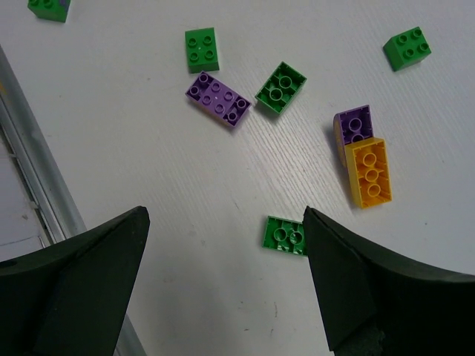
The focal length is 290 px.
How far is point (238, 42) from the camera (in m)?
0.325
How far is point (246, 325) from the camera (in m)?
0.301
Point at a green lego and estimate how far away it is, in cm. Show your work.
Position in the image: (406, 48)
Opposite edges: (400, 34), (413, 63)
Size in the image = sqrt((413 - 400)^2 + (63 - 34)^2) = 32 px
Actual size ≈ 3.3 cm
Distance from the camera = focal length * actual size / size in the image = 290 * 3.3 / 32 = 29.9 cm
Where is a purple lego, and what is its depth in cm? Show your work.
Position in the image: (221, 101)
Opposite edges: (193, 82), (242, 116)
Size in the image = sqrt((242 - 193)^2 + (116 - 82)^2) = 60 px
Actual size ≈ 6.3 cm
Distance from the camera = focal length * actual size / size in the image = 290 * 6.3 / 60 = 30.4 cm
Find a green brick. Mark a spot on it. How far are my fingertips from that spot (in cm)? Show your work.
Where the fingertips would meet: at (225, 214), depth ≈ 14.9 cm
Green brick: at (200, 41), depth ≈ 30.6 cm
Ahead = object depth - fingertip depth = 30.6 - 14.9 = 15.7 cm
Right of the fingertips ≈ -3.3 cm
Down from the fingertips ≈ -16.6 cm
Total distance = sqrt(ahead^2 + right^2 + down^2) = sqrt(15.7^2 + (-3.3)^2 + (-16.6)^2) = 23.1 cm
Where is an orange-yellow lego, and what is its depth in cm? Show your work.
Position in the image: (367, 159)
Opposite edges: (363, 139), (373, 205)
Size in the image = sqrt((373 - 363)^2 + (205 - 139)^2) = 67 px
Actual size ≈ 6.7 cm
Distance from the camera = focal length * actual size / size in the image = 290 * 6.7 / 67 = 29.0 cm
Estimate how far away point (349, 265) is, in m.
0.091
